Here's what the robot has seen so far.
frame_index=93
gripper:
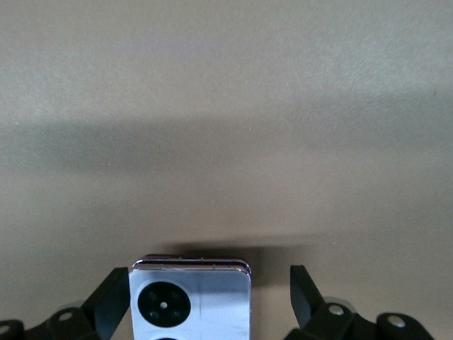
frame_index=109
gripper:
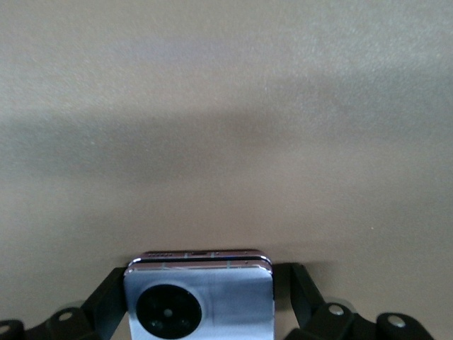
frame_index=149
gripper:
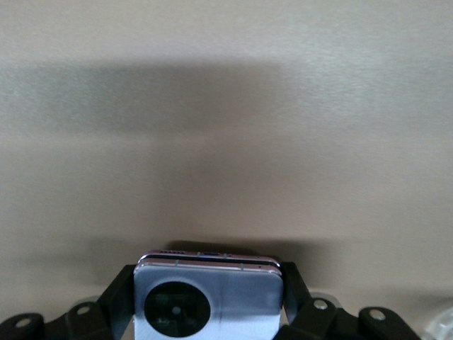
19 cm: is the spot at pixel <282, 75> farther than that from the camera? no
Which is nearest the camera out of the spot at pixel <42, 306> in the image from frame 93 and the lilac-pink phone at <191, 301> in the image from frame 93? The nearer one is the lilac-pink phone at <191, 301> in the image from frame 93.
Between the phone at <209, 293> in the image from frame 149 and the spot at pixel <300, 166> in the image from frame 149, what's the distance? Approximately 7.4 cm.
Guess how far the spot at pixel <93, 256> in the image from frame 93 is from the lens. It's 17.5 cm away.
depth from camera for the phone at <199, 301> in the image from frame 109 12.9 cm from the camera.
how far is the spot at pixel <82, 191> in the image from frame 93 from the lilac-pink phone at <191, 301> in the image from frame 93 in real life Best guess: 9.2 cm.
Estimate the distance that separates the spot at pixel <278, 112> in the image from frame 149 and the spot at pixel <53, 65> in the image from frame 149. I'd say 10.6 cm.
